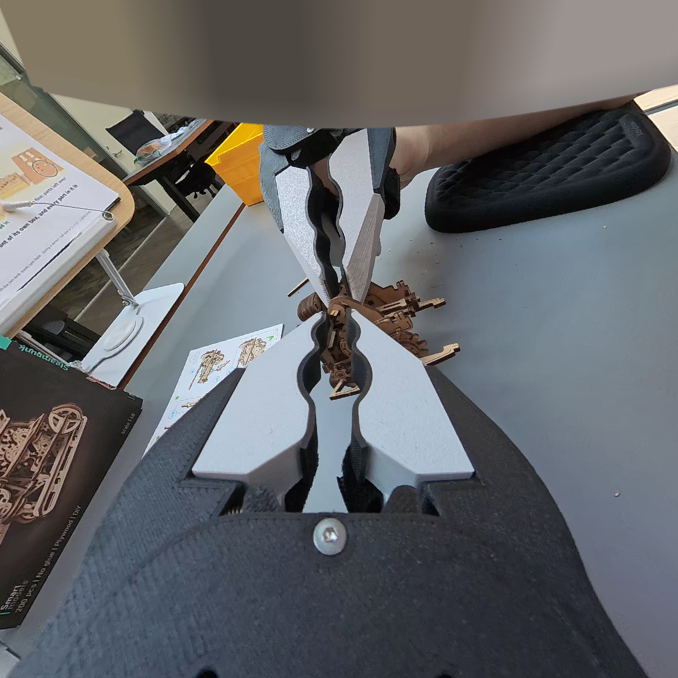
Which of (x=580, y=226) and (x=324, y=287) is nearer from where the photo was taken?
(x=324, y=287)

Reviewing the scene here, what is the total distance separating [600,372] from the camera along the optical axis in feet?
0.537

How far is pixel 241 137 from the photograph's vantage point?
58.9 centimetres

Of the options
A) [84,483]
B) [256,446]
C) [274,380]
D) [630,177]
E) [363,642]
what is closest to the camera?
[363,642]

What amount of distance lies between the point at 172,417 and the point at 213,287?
0.710ft

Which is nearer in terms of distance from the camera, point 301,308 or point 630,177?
point 301,308

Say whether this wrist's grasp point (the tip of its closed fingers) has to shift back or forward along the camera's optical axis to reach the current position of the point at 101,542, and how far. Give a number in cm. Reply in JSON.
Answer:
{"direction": "back", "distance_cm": 10.0}

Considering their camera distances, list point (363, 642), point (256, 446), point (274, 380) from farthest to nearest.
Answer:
point (274, 380) > point (256, 446) > point (363, 642)

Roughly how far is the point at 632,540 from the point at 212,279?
0.506 meters

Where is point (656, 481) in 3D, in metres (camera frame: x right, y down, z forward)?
(0.145, 0.065, 0.130)

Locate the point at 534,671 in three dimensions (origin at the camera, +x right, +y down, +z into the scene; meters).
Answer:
(0.026, 0.043, 0.037)

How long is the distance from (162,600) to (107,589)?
13 millimetres

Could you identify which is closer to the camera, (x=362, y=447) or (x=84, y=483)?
(x=362, y=447)

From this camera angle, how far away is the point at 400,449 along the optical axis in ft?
0.226

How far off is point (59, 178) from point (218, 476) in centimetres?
50.5

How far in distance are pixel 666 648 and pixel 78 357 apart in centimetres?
153.4

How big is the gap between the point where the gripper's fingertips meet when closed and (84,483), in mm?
321

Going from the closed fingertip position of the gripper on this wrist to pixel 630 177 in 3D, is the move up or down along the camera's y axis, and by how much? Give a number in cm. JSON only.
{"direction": "up", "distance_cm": 10.7}

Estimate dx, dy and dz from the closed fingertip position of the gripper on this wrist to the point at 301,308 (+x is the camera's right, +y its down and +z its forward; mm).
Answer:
(-22, -4, 20)

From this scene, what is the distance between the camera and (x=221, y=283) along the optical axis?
439mm

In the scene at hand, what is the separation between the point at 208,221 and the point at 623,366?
0.719m

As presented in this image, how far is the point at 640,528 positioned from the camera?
0.124m

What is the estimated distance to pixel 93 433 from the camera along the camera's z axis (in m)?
0.289

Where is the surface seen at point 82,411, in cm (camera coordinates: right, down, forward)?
(-25.6, 7.2, 28.3)

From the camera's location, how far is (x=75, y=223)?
0.361 meters

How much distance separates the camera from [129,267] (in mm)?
3542

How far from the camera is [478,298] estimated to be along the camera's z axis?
227 millimetres
